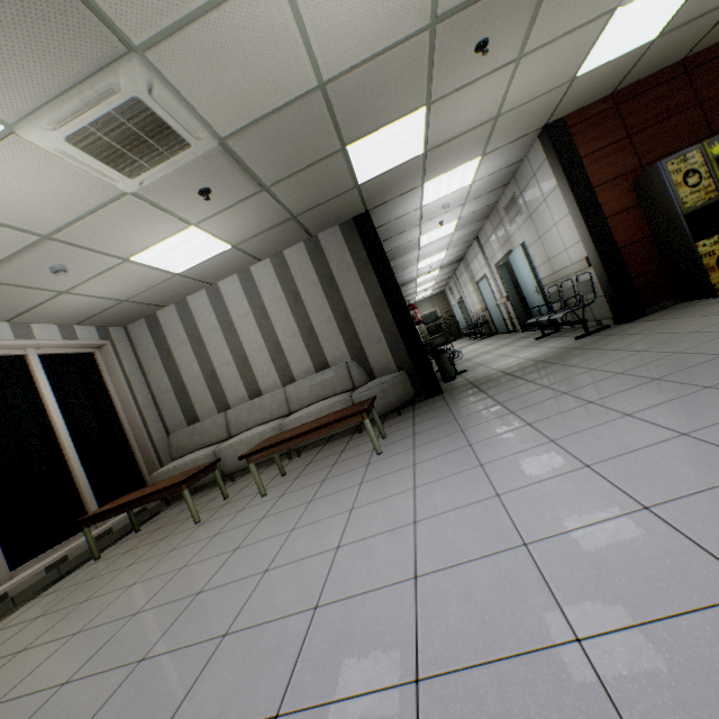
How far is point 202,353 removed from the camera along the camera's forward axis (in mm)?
6582

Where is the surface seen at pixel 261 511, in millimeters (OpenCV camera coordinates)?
(-970, 1502, 3547)

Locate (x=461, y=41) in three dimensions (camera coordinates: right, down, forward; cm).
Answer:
(90, -283, 319)

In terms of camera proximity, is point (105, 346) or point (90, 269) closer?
point (90, 269)

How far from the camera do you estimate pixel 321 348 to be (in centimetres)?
625

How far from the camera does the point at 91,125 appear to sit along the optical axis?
8.23 feet

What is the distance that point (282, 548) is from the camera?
249 centimetres

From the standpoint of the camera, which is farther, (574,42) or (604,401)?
(574,42)

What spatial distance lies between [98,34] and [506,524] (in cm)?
346

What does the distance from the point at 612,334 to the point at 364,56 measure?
4.69m

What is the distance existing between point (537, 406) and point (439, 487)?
1460 mm

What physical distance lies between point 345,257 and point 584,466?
4.97 m

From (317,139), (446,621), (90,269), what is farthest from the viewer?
(90,269)

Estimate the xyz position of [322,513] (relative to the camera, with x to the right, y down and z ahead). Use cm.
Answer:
(-29, 121, 283)

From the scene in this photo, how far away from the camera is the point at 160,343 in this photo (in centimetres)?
670

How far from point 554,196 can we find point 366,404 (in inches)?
199

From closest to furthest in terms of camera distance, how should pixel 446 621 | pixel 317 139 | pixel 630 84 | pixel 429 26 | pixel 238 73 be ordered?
pixel 446 621 → pixel 238 73 → pixel 429 26 → pixel 317 139 → pixel 630 84

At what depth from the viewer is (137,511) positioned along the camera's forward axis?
5574mm

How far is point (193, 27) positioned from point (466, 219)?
785cm

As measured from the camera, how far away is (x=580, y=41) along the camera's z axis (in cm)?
386

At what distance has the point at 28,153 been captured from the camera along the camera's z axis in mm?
2590

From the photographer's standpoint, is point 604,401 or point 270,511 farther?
point 270,511

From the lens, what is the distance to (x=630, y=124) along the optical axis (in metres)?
5.38
